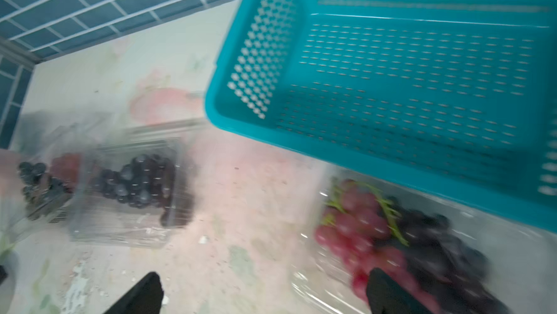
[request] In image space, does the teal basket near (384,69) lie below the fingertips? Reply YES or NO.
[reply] NO.
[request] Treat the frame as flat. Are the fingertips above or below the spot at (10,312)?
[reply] The fingertips appear above the spot at (10,312) in the frame.
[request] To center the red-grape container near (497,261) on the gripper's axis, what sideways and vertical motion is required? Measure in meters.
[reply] The gripper should go 0.230 meters right and 0.087 meters down.
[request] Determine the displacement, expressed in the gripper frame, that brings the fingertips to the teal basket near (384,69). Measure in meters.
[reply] The hand-frame displacement from the fingertips to the teal basket near (384,69) is 0.167 meters right, 0.059 meters up and 0.238 meters forward.
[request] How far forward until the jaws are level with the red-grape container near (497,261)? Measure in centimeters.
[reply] About 7.9 centimeters.
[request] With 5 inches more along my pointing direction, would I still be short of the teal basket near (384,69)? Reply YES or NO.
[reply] YES
